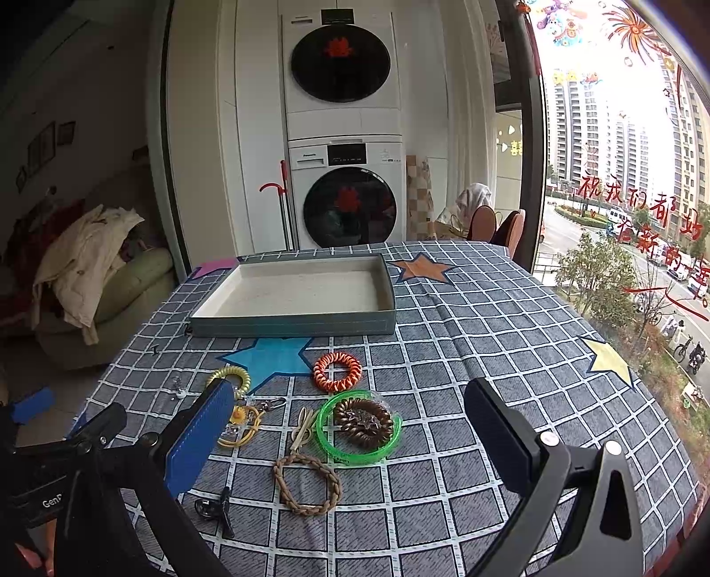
Which is farther out, the spot at pixel 542,399 or the spot at pixel 391,479?
=> The spot at pixel 542,399.
Which is farther out, the small black clip located at 218,506 or the spot at pixel 496,272?
=> The spot at pixel 496,272.
Which is farther out, the spot at pixel 521,240 or the spot at pixel 324,197?
=> The spot at pixel 324,197.
Looking at this photo, what's the depth of the spot at pixel 308,178? Roughly is fine.
=> About 1.29m.
Work out how far the spot at pixel 514,149 is from the camera's viewpoint. Roughly is fine.
=> About 1.06m.
